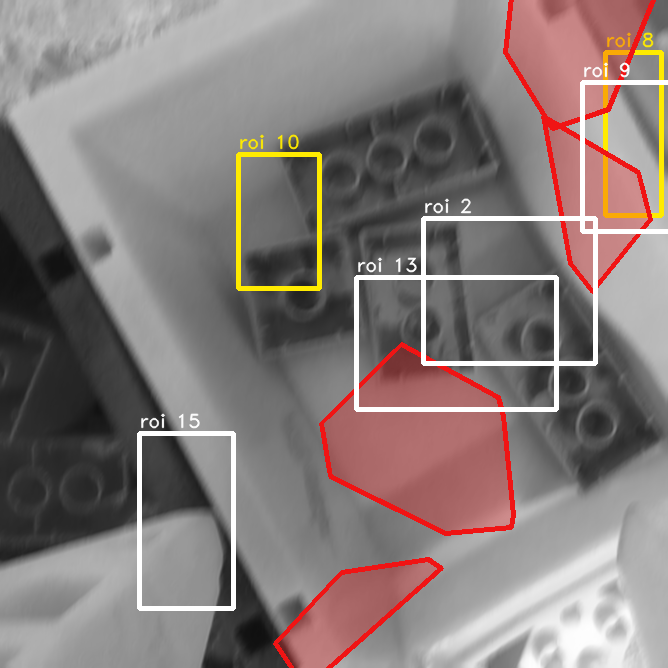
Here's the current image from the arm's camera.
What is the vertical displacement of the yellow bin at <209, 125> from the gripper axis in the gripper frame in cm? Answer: 6.0 cm up.
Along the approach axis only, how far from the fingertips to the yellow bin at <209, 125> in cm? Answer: 8.0 cm.
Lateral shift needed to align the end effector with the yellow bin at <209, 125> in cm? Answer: 5.4 cm to the left.
